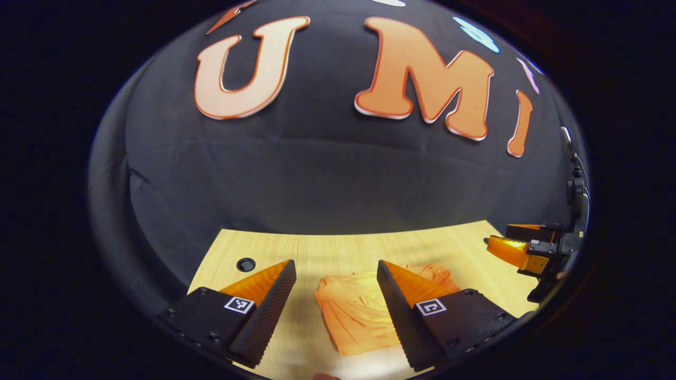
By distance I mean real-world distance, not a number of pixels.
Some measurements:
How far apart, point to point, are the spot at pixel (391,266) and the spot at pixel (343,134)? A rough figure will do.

approx. 28 centimetres

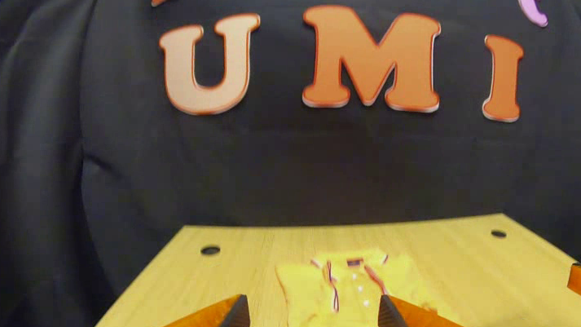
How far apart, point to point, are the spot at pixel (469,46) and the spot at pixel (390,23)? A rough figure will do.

approx. 25 centimetres

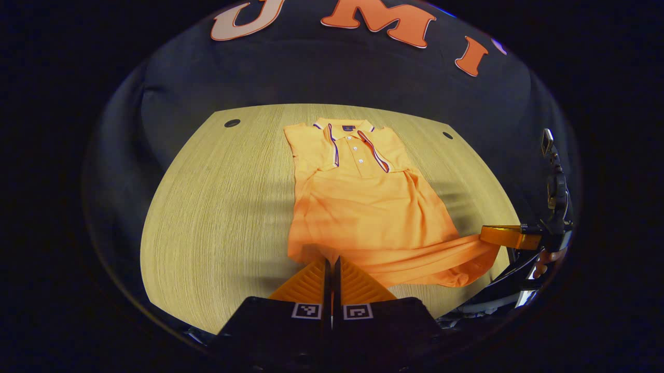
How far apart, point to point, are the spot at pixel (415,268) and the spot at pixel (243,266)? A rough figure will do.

approx. 26 centimetres

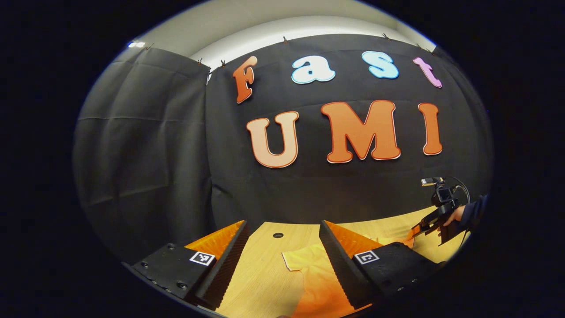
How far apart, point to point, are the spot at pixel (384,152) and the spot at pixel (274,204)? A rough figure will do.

approx. 69 centimetres

